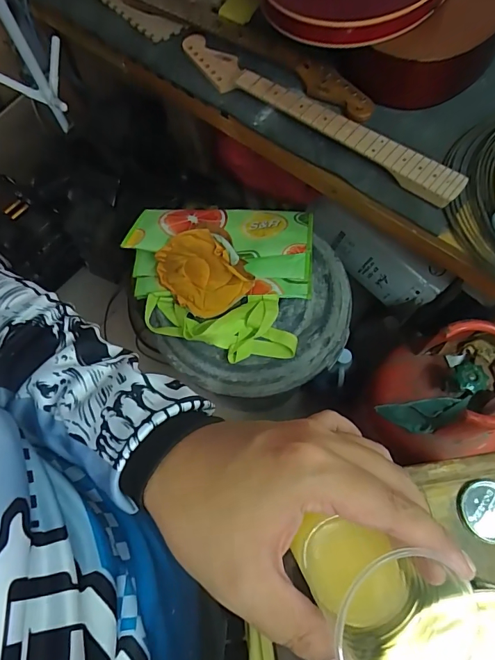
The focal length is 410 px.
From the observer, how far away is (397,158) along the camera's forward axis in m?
0.688

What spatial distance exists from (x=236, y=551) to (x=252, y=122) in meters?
0.781

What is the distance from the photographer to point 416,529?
6.52 inches

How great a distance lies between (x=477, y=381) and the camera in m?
0.747

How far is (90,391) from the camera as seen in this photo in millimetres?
223

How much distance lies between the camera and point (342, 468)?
0.171 meters

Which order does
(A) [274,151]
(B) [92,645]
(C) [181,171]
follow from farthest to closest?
(C) [181,171] → (A) [274,151] → (B) [92,645]

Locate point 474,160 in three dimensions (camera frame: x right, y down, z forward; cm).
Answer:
(40.4, -30.1, 72.6)

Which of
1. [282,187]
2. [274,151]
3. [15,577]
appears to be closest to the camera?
[15,577]

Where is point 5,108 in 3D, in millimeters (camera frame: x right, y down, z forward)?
(-756, -691, 1271)

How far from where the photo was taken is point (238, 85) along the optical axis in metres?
0.798

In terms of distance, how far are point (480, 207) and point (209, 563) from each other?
0.718 meters

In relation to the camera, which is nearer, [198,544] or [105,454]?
[198,544]

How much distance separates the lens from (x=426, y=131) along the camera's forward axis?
0.772 meters

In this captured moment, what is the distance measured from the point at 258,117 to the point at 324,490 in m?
0.767

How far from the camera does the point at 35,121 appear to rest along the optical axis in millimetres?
1264

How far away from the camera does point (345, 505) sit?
0.542 ft

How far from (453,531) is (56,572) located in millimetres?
390

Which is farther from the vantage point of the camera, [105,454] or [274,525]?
[105,454]

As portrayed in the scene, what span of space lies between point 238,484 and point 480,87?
93.8 centimetres

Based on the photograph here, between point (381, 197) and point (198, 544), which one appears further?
point (381, 197)

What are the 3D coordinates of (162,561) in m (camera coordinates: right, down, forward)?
(-0.057, 0.156, 0.274)

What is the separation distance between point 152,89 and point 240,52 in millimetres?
235
